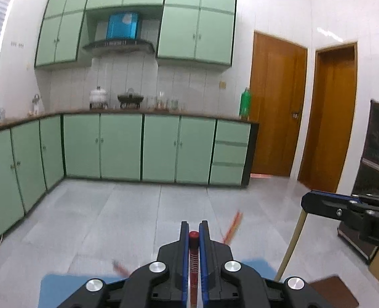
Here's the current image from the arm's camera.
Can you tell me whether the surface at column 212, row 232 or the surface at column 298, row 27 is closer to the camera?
the surface at column 212, row 232
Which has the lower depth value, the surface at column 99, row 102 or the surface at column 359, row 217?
the surface at column 359, row 217
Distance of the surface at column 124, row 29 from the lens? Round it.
1.9 metres
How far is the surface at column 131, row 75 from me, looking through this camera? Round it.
2.4 metres
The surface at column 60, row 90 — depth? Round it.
2.3 metres
